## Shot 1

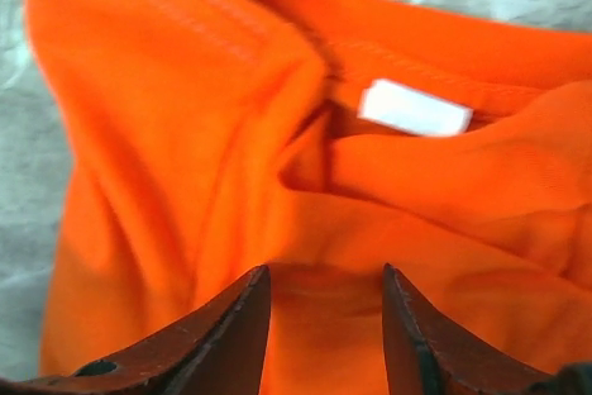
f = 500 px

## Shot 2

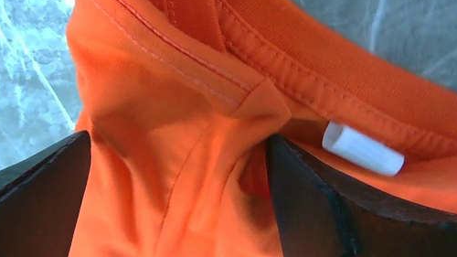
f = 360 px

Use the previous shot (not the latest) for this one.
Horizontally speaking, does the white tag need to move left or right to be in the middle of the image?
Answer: left
